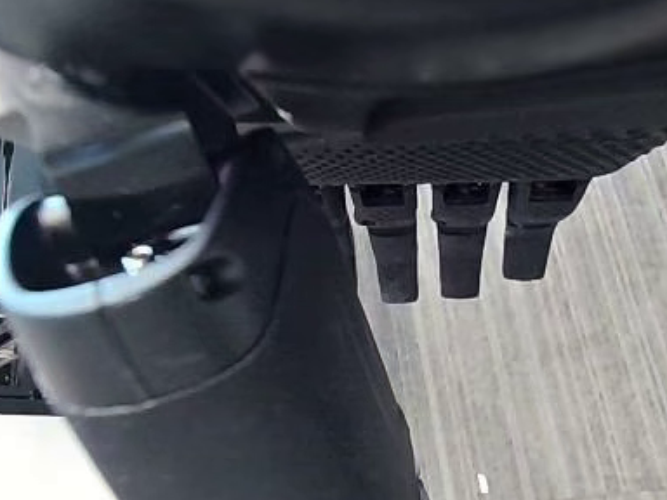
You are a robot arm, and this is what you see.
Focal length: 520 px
Pick the farther one: point (561,386) or point (362,322).

Point (561,386)

Pick the farther one: point (542,405) or point (412,122).

Point (542,405)

Pick the farther one: point (461,407) or point (601,155).

Point (461,407)

